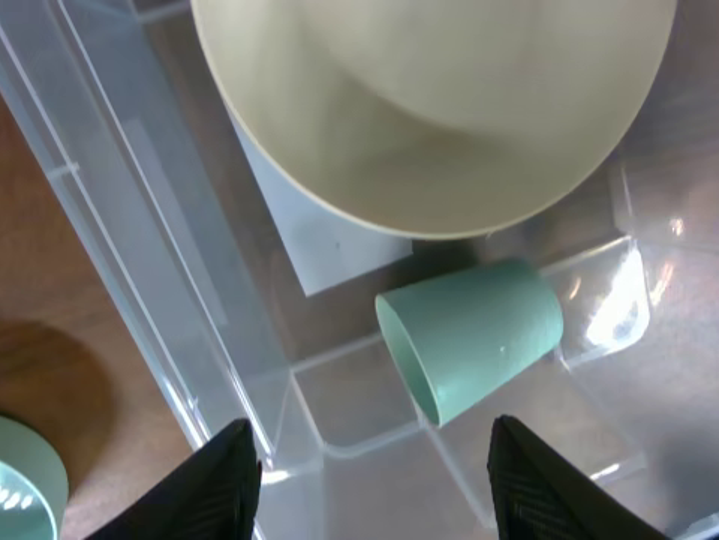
[request] Can I get the width of the mint cup at [472, 323]? I need it in centimeters. Round it. Spell it out.
[reply] seven centimetres
[request] camera to the mint cup at [472, 323] distance pls
I need it in centimeters. Round it. Spell it out.
[reply] twenty-six centimetres
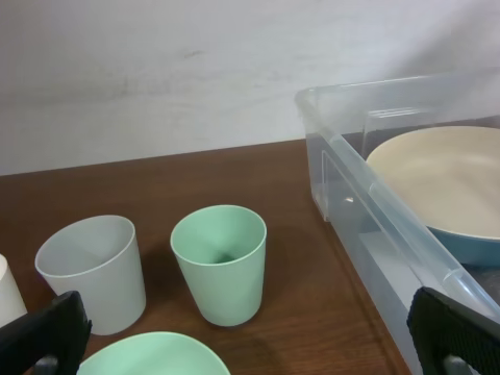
[request] Can I get the width of the mint-green cup at [220, 234]? I need it in centimeters. Round it. Spell it out.
[reply] six centimetres
[request] camera to the white cup at [88, 258] distance pls
I need it in centimeters. Round it. Spell it out.
[reply] thirty-one centimetres
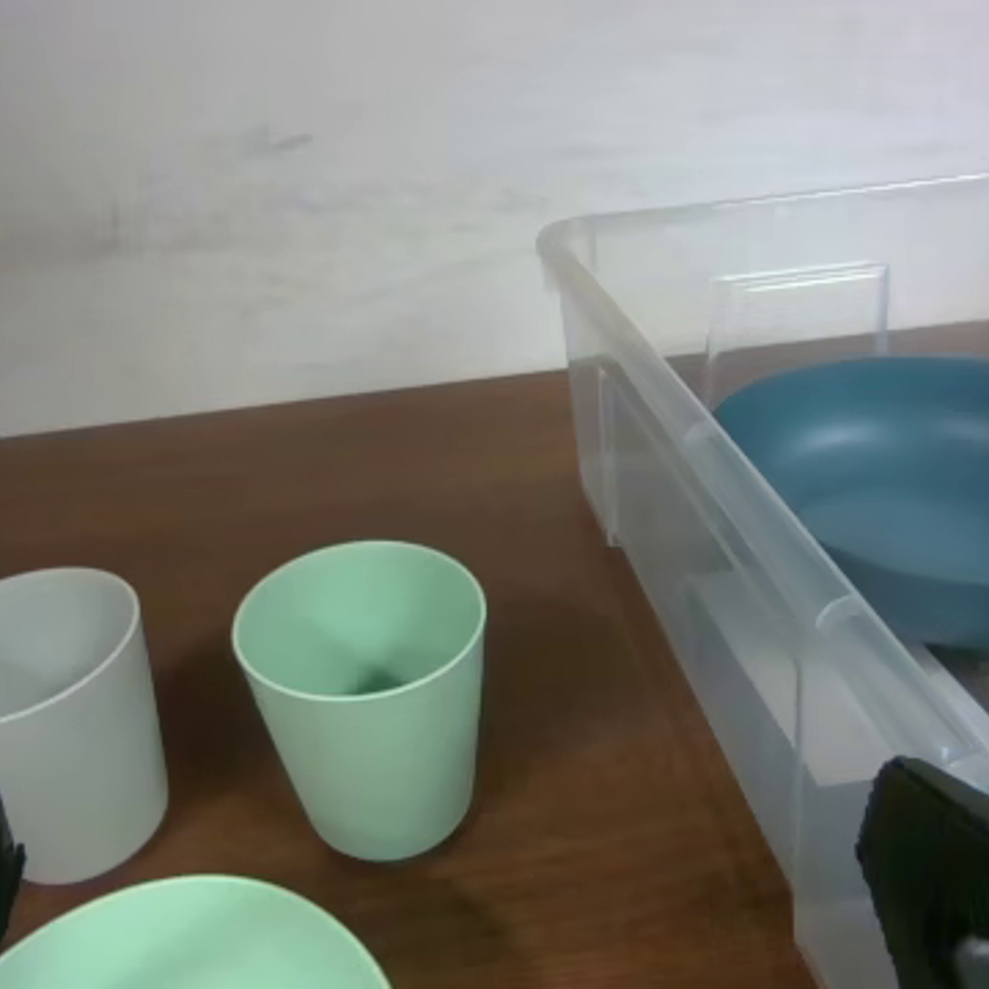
[request] camera to the mint-green cup distance pls
I need it in centimeters. Round it. Spell it out.
[reply] thirty-one centimetres
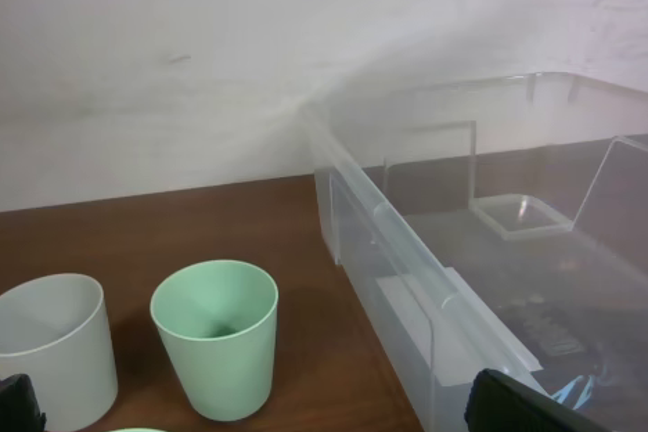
[request] camera to the container at [508, 186] distance pls
I need it in centimeters. Round it. Spell it out.
[reply] forty-seven centimetres
